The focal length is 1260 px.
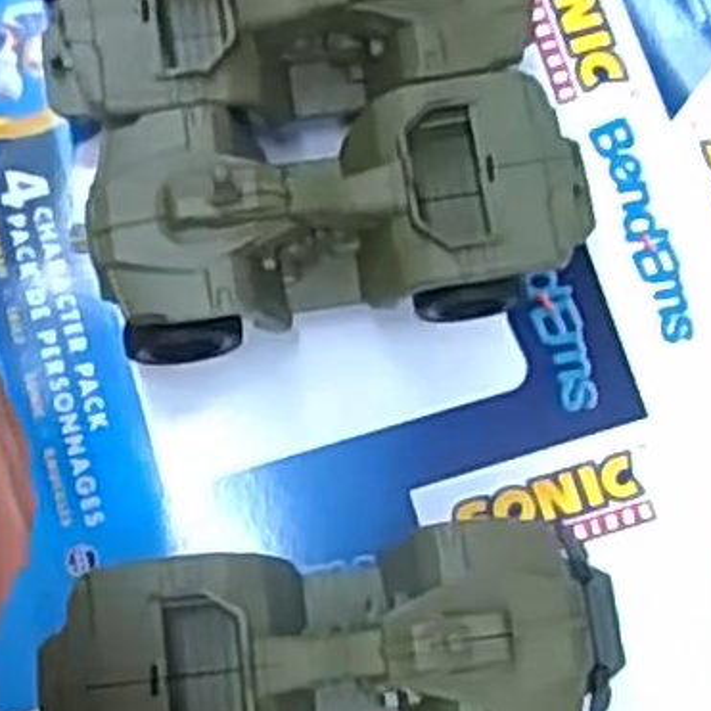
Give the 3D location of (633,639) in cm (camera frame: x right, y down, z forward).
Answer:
(10.8, 11.0, 48.3)

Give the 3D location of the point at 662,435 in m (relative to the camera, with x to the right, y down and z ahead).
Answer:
(0.124, 0.033, 0.505)

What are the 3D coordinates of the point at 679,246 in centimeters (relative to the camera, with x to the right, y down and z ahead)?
(13.5, -4.6, 52.2)

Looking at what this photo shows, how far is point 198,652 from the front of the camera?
440mm

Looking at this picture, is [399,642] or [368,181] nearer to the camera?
[399,642]

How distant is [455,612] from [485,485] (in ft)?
0.31

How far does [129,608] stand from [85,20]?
21.4 centimetres

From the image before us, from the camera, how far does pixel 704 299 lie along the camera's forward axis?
1.690ft

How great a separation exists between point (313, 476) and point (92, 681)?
0.13 metres

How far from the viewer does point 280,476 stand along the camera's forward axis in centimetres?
50.1

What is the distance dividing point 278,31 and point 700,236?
0.632ft

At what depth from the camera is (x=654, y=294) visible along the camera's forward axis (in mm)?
518

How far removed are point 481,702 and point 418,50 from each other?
0.24 m

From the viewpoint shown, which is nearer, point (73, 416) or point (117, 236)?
point (117, 236)

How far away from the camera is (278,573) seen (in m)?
0.44

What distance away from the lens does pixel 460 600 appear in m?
0.42

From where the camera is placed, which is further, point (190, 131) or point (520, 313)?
point (520, 313)

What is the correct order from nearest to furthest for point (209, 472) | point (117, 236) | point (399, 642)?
point (399, 642) < point (117, 236) < point (209, 472)

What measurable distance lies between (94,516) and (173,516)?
3.0cm

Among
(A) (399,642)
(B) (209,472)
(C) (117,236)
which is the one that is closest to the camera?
(A) (399,642)

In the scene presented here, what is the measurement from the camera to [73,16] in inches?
18.38

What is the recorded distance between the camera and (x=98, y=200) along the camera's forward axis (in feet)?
1.49

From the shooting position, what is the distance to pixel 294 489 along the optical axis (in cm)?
50.0
